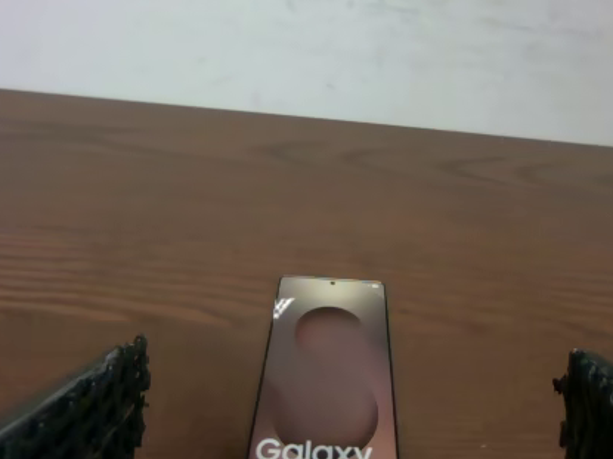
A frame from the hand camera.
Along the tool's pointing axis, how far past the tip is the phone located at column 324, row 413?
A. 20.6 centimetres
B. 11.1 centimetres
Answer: B
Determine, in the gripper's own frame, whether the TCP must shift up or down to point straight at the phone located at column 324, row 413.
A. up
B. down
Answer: B
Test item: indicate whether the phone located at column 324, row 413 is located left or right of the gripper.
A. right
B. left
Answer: B
